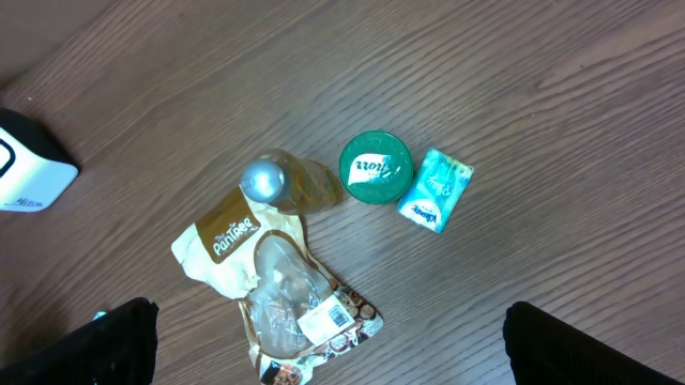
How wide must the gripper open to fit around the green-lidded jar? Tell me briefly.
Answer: Probably around 65 mm.
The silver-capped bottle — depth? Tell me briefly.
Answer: Depth: 237 mm.
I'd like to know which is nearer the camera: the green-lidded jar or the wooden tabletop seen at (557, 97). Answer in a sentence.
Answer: It looks like the green-lidded jar is nearer.
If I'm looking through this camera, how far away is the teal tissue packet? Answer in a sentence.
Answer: It's about 350 mm away.
